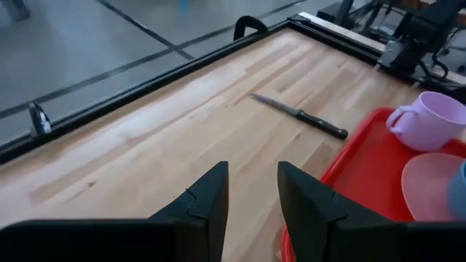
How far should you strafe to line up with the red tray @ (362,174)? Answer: From here, 20.8 cm to the right.
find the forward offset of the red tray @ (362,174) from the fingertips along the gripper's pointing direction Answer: The red tray @ (362,174): 25.6 cm.
